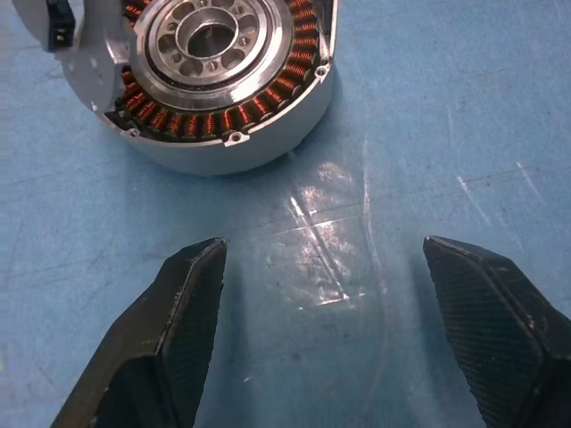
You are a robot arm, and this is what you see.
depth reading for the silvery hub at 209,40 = 13 centimetres
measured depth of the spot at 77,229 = 13 centimetres
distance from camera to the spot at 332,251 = 12 centimetres
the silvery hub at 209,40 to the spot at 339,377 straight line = 13 centimetres
